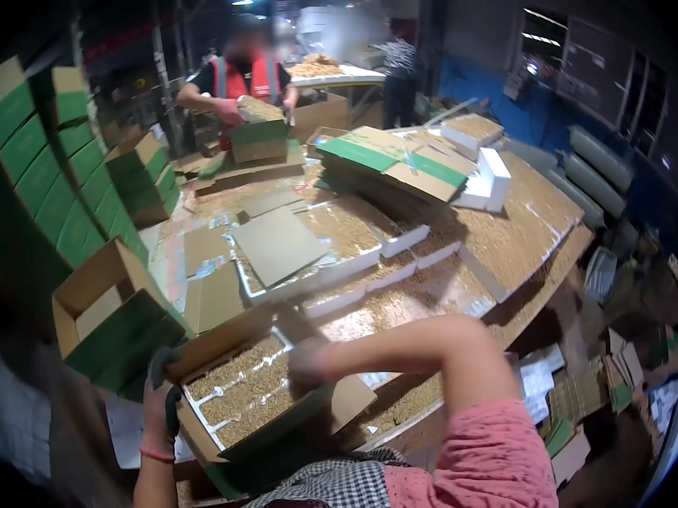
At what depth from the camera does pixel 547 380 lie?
1.025m

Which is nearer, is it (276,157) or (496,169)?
(496,169)

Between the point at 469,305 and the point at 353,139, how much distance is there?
649mm

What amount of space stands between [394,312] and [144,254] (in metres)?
0.943

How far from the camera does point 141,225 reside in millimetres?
830

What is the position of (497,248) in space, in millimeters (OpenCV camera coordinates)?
(570, -17, 811)

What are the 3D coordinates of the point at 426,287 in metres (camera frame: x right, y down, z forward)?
(0.279, 0.108, 0.789)

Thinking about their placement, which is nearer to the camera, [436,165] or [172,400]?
[172,400]

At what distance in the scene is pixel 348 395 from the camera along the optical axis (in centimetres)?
52.1

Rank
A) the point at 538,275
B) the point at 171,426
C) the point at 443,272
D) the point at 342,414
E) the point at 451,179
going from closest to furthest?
the point at 171,426
the point at 342,414
the point at 451,179
the point at 443,272
the point at 538,275

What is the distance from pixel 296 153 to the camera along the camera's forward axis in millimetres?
1184

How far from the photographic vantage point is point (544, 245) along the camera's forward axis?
2.742ft

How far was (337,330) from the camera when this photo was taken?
0.684 metres

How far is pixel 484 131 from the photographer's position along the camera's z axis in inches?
47.92

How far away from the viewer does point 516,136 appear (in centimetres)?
228.9

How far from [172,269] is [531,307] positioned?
4.424ft

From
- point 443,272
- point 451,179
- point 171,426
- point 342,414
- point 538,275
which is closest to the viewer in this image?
point 171,426

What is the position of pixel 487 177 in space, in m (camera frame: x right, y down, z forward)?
(0.605, -0.309, 0.903)

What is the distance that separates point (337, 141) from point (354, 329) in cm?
57.5

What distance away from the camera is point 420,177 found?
2.118ft

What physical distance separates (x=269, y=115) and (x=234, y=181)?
1.138 ft

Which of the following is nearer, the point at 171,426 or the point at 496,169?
the point at 171,426

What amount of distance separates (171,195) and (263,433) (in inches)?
41.51
